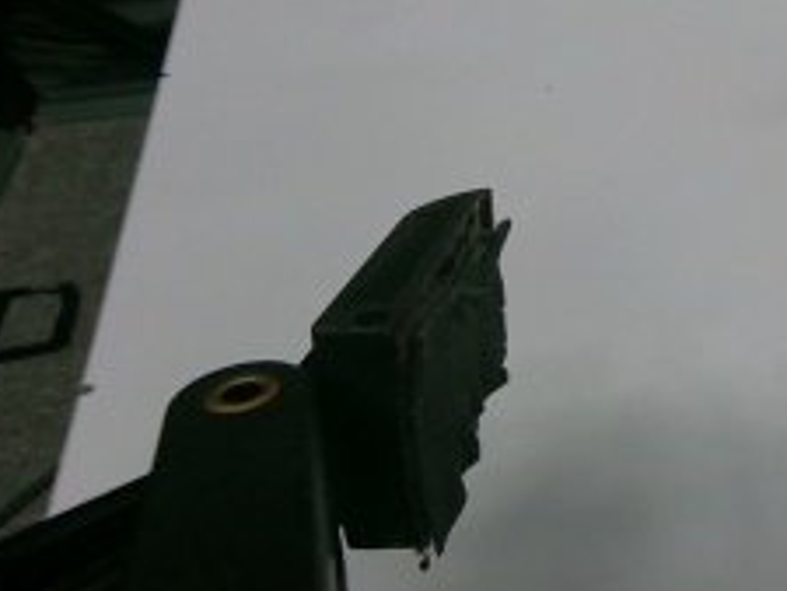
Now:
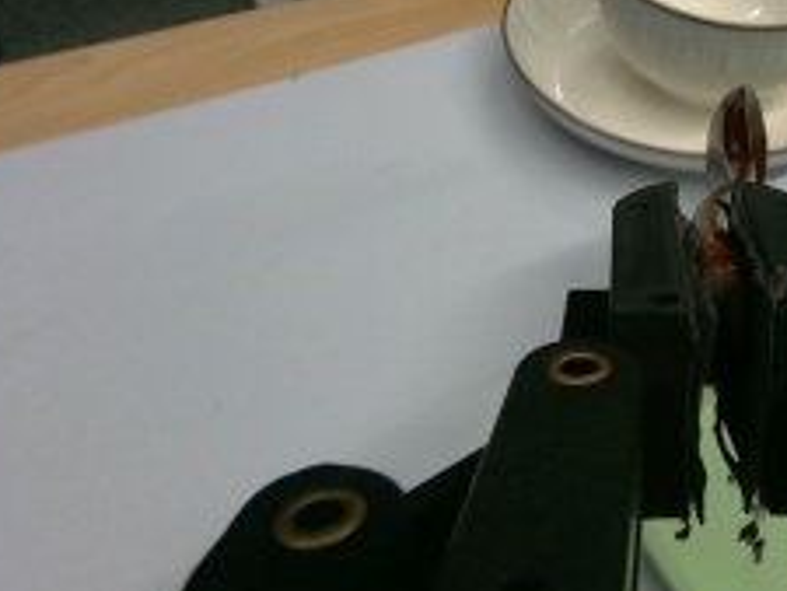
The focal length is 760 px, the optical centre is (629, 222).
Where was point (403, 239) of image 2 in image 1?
[733, 3]
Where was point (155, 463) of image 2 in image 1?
[494, 117]
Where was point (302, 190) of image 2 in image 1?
out of view
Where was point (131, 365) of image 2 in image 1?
[480, 48]
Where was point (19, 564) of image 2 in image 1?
[379, 159]
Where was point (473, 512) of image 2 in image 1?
on the gripper
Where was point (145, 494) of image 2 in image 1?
[483, 136]
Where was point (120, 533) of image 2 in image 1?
[460, 158]
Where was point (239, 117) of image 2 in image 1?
out of view
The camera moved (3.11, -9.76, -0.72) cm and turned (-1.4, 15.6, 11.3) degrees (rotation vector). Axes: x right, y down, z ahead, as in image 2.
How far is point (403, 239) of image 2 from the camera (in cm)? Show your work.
Same point in image 1: (733, 3)
Lens distortion: small
With the camera's turn undone = (733, 3) rotated by (1.4, -15.6, -11.3) degrees = (478, -15)
Parallax in y = -15 − 239 = -254 px
Pixels from centre = -15 − 222 = -237 px
Depth = (focal length × move down − pixels from centre × move ahead) / parallax = (760 × (-9.76) − (-237) × (-0.72)) / (-254) = (-7417.6 − 170.64) / (-254) = -7588.24 / (-254) = 29.9 cm
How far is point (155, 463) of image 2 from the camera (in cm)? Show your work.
Same point in image 1: (494, 117)
Lens distortion: small
With the camera's turn undone = (494, 117) rotated by (1.4, -15.6, -11.3) degrees = (241, 140)
Parallax in y = 140 − 463 = -323 px
Pixels from centre = 140 − 222 = -82 px
Depth = (focal length × move down − pixels from centre × move ahead) / parallax = (760 × (-9.76) − (-82) × (-0.72)) / (-323) = (-7417.6 − 59.04) / (-323) = -7476.64 / (-323) = 23.1 cm
